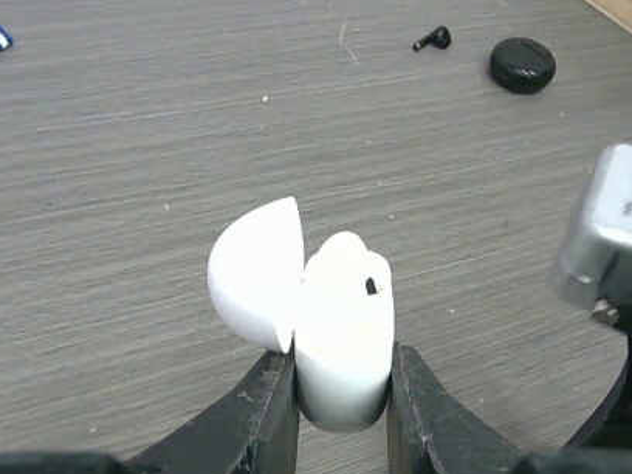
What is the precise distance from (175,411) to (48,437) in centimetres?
5.4

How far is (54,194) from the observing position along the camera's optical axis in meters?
0.347

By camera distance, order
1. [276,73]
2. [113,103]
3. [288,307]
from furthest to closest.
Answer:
[276,73] → [113,103] → [288,307]

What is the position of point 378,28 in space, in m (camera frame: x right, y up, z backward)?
(0.049, 0.161, -0.482)

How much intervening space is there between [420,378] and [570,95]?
407 mm

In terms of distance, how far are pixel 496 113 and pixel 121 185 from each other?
0.849ft

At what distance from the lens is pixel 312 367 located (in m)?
0.117

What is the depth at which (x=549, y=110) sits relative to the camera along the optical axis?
44.4 centimetres

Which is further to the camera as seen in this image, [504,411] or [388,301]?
[504,411]

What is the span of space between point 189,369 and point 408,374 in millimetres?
193

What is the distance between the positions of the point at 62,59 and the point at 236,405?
0.381 m

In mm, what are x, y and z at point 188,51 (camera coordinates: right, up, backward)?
(-88, 128, -437)

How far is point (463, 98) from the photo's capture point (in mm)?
440

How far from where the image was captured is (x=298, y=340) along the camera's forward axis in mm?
120

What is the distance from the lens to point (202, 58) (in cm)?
43.5

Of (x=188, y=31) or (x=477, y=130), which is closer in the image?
(x=477, y=130)

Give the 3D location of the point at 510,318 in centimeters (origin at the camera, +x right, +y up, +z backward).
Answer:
(10.7, -4.5, -32.6)

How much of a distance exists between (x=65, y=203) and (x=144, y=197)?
42 mm

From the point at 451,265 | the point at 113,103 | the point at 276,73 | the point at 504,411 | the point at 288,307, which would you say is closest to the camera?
the point at 288,307

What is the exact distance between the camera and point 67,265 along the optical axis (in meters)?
0.318

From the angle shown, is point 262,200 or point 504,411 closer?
point 504,411

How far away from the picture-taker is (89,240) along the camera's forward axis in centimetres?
32.9

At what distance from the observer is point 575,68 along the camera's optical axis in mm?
479
